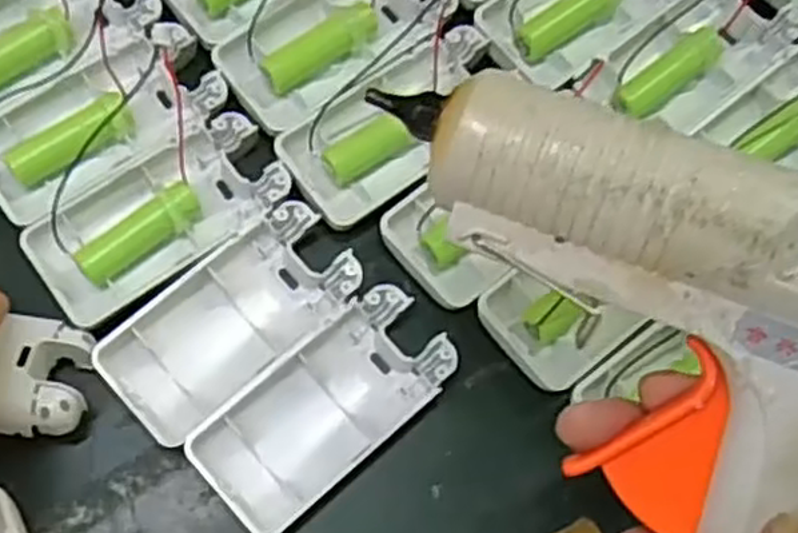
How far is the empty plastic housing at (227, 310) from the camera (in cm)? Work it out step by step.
Endpoints: (142, 425), (350, 250)
Actual size ≈ 9.7 cm
Apparent size = sqrt((350 - 142)^2 + (425 - 250)^2) = 272 px
Focal length ≈ 910 px
Distance = focal length * actual size / apparent size = 910 * 9.7 / 272 = 32.5 cm
